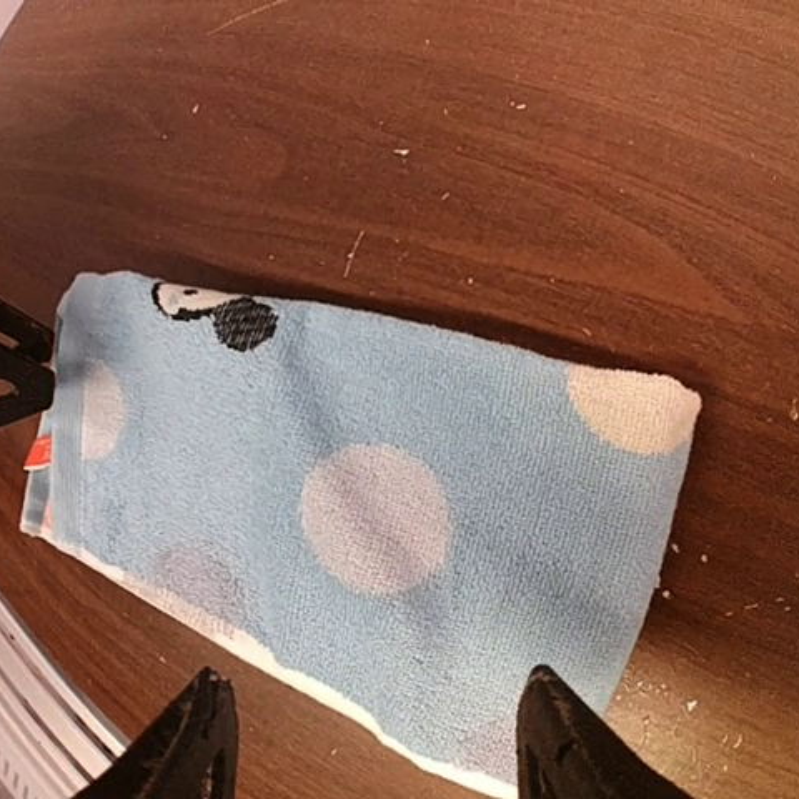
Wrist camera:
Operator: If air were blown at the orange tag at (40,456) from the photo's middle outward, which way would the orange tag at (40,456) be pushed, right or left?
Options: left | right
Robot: left
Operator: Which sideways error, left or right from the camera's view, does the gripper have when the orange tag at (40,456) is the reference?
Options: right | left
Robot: right
